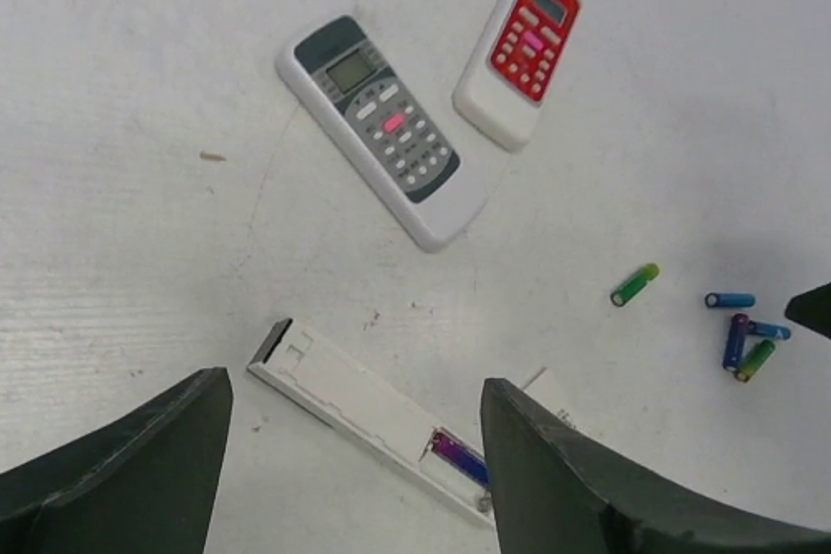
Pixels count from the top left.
If this photo were rotated 180 degrees, which would then sit nearer the bottom edge, the blue battery at pixel (715, 299) or the white remote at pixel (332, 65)?
Answer:
the white remote
If you swept your gaze across the photo from one side edge to the other, which edge, right or left, should you start from to reach the green battery at pixel (649, 272) as late as possible?
Answer:
left
On which side of the green battery at pixel (649, 272), left or right as the camera sees it, should a brace go so it doesn't tip when the gripper pulls it sideways?
Answer:
left
Would shifting the blue battery at pixel (715, 299) to the left, in the camera's view, reduce its clearance from the white remote?
Answer:
yes
Does the white remote sit sideways between the blue battery at pixel (715, 299) and the image's left edge?
Answer:
yes
